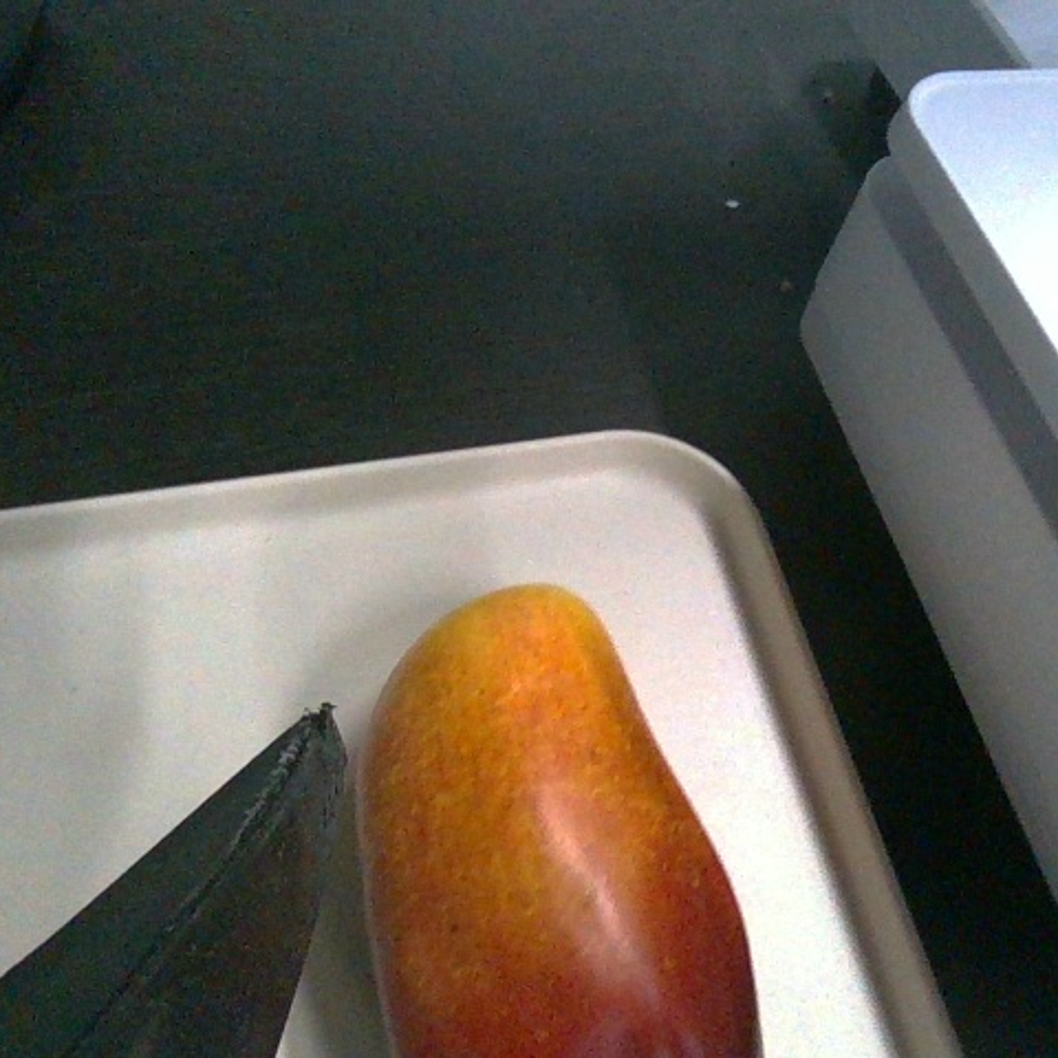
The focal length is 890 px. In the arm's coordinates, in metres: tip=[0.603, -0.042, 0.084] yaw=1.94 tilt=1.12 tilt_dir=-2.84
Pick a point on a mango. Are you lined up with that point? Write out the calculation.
Mango: pixel (554, 909)
Going straight down, the gripper lands at: (645, 860)
Offset right in the picture ≈ -0.015 m
Offset up in the picture ≈ -0.007 m
Picture right, in the arm's axes = (cos(yaw), sin(yaw)) = (cos(1.94), sin(1.94)) = (-0.361, 0.933)
Picture up, in the arm's axes = (-sin(yaw), cos(yaw)) = (-0.933, -0.361)
Move = offset right × picture right + offset up × picture up = -0.015 × (-0.361, 0.933) + (-0.007) × (-0.933, -0.361) = (0.012, -0.011) m
New position = tip + move = (0.603, -0.042) + (0.012, -0.011) = (0.615, -0.053) m
Distance to move = √(0.012² + (-0.011)²) = 0.016 m
Lined up (within 0.02 m)? 0.016 < 0.02, so yes
